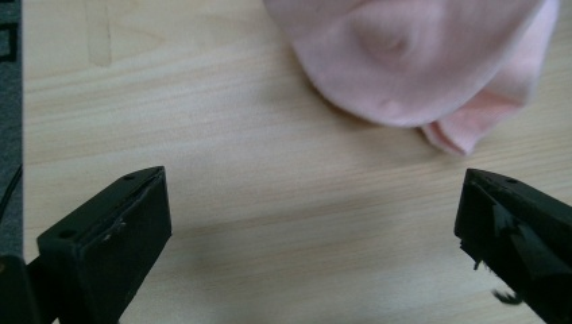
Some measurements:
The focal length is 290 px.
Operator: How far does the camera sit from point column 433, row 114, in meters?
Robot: Roughly 0.109 m.
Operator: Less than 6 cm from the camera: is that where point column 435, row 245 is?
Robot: Nope.
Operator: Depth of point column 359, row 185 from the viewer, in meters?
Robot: Roughly 0.123 m.
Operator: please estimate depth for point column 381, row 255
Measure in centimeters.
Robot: Roughly 11.8 cm.
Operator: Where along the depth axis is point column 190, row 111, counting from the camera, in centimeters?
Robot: Roughly 12.6 cm.
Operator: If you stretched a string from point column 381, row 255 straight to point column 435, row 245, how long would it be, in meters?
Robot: Roughly 0.024 m.
